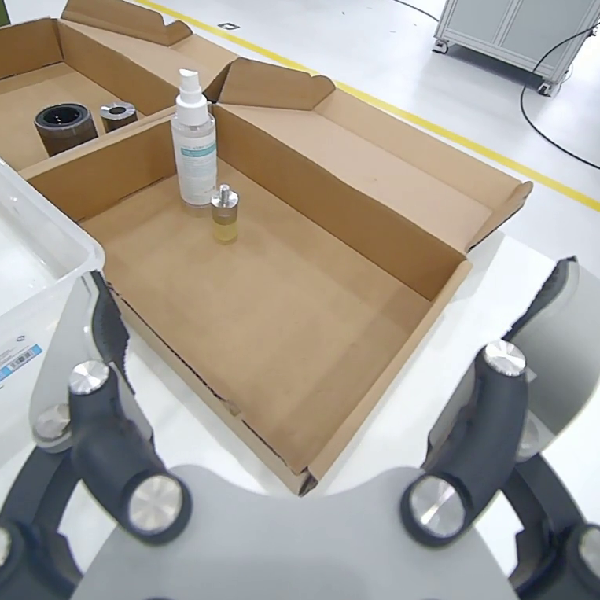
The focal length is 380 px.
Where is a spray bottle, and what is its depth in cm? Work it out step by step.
Position in the image: (195, 151)
Endpoints: (173, 139), (215, 137)
Apparent span = sqrt((215 - 173)^2 + (139 - 137)^2) = 42 px
Real span ≈ 3.8 cm
Distance = focal length * real span / apparent span = 380 * 3.8 / 42 = 34.4 cm
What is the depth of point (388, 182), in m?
0.410
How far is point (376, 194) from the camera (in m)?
0.363
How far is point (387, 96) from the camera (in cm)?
206.8
